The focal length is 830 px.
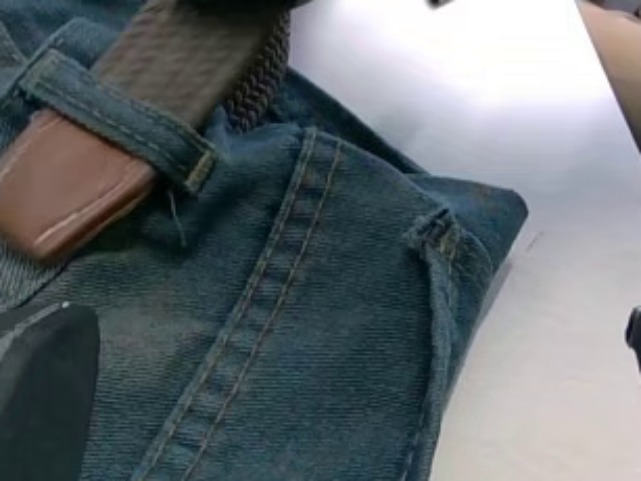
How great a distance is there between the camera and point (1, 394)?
0.223ft

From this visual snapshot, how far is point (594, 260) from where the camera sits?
0.895 ft

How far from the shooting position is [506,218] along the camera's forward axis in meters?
0.255

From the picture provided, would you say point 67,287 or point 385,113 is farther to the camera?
point 385,113

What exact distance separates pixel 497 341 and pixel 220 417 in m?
0.090

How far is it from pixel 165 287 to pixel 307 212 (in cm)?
4.5

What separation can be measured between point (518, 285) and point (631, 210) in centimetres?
8.0

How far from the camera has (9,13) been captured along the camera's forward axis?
10.06 inches

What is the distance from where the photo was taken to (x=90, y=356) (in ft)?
0.320

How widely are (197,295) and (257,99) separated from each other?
7.1cm

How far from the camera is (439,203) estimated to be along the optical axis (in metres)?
0.237

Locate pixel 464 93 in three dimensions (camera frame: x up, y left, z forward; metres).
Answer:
(0.057, -0.056, 0.331)

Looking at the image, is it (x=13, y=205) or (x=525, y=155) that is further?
(x=525, y=155)

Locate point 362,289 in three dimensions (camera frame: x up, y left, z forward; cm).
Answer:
(-1.3, -1.0, 21.0)

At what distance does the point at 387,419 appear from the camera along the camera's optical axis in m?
0.189

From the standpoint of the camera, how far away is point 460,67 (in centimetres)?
34.5

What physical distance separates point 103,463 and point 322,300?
71 millimetres

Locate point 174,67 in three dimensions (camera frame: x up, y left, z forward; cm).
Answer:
(4.4, 3.8, 21.6)

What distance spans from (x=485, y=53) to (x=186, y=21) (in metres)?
0.178

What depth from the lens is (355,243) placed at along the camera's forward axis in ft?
0.714
